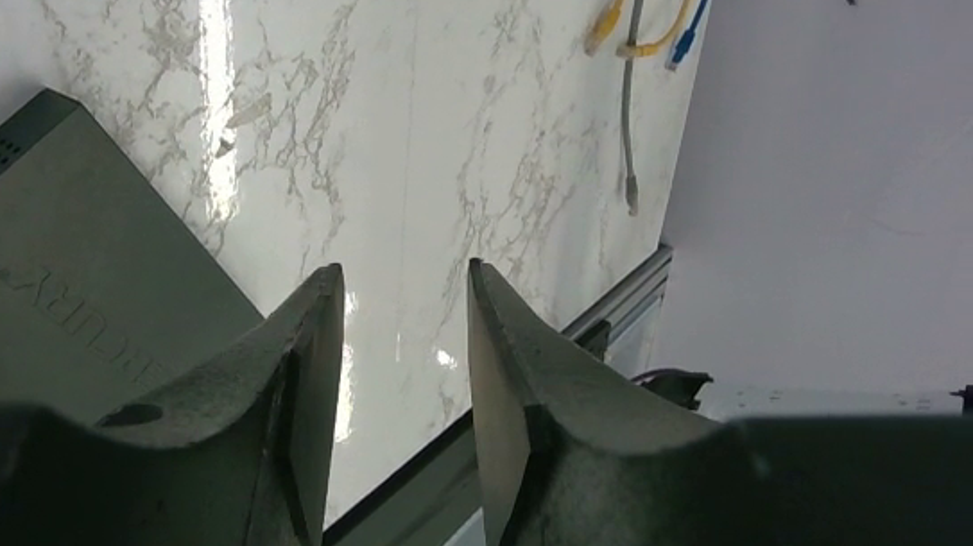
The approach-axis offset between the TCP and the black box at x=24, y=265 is 4.3 centimeters.
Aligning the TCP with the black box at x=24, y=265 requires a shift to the left.
